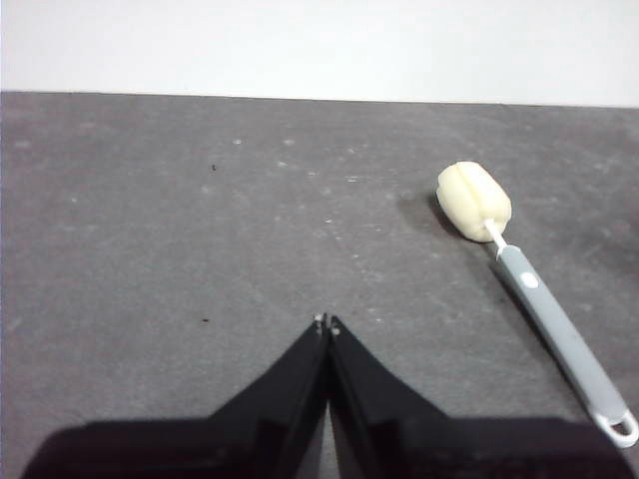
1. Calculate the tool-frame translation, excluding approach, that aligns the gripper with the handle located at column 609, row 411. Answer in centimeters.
Shift 15.8cm right and 11.0cm down.
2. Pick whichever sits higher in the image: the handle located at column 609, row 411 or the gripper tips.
The gripper tips are higher in the image.
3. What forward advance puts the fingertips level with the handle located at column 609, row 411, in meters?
Something like 0.101m.
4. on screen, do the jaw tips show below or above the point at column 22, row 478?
In the picture, the jaw tips are above the point at column 22, row 478.
